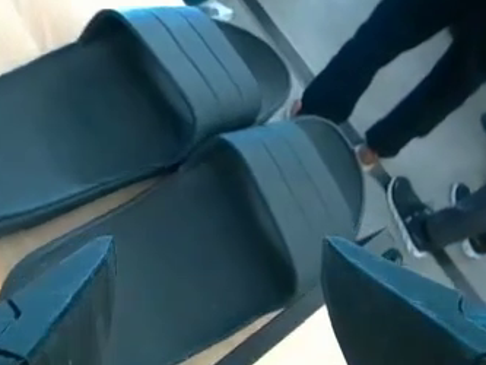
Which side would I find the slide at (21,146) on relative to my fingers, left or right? left
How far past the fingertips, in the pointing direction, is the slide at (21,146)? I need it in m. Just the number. 0.13
